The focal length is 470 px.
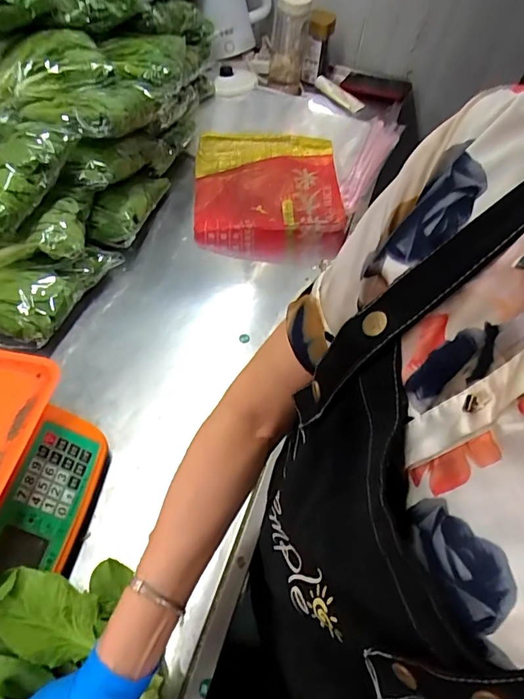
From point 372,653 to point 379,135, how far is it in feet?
3.193

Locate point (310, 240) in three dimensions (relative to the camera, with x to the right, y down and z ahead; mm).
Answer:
(92, -206, 875)

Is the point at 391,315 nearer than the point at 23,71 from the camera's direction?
Yes

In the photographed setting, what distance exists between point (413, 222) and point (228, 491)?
258mm

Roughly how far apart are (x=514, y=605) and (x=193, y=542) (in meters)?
0.257

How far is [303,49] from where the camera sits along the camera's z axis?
107.2 centimetres

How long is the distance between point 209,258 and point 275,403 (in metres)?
0.548

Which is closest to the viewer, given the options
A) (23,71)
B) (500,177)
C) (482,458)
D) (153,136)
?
(482,458)

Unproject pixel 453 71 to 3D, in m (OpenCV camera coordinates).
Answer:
(0.462, -0.671, 1.123)

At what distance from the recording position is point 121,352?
69.8cm

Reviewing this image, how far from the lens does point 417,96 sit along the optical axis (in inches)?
45.54

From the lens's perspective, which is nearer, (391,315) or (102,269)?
(391,315)

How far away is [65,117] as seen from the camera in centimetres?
73.1

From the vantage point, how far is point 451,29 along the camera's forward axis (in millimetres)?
1078

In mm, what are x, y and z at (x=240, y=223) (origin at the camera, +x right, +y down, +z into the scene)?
(-41, -233, 856)

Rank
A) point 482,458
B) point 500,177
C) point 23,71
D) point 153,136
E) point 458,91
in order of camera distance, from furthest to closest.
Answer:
point 458,91, point 153,136, point 23,71, point 500,177, point 482,458

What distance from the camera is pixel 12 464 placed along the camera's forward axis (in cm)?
47.0

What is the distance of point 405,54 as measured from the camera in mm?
1122

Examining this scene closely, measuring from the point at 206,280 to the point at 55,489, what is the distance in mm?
441

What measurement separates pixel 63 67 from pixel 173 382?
56.8 cm

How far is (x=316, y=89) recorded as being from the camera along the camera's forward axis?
3.735 ft

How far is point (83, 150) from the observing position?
28.95 inches

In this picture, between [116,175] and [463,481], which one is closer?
[463,481]
